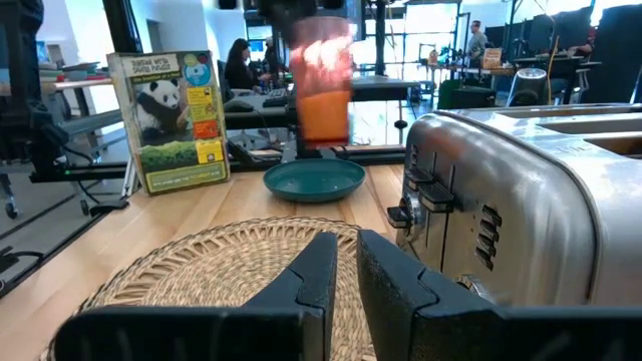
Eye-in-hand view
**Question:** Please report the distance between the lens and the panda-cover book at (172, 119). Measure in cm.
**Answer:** 61.1cm

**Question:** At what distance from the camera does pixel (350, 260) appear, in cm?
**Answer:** 41.4cm

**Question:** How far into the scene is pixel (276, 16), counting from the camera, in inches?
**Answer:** 17.3in

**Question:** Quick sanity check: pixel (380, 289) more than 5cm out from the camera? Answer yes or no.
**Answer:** yes

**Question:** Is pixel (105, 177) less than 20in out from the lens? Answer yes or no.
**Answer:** no

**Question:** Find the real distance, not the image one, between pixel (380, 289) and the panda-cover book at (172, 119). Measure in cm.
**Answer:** 62.4cm

